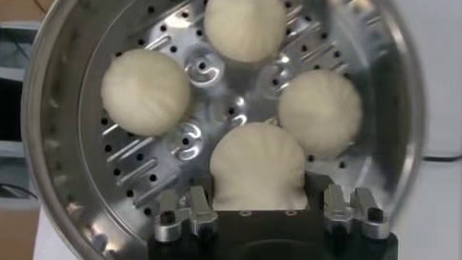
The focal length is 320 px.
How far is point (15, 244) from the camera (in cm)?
108.4
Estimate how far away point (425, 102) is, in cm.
23.6
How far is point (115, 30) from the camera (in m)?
0.30
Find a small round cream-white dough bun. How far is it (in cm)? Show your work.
Pixel: (144, 82)
Edge pixels: (108, 70), (182, 114)
Size in the image = √((182 - 108)² + (114 - 70)²) = 86 px
True size ≈ 7.0 cm
Distance = focal length × true size / size in the image = 320 × 7.0 / 86 = 26.0 cm
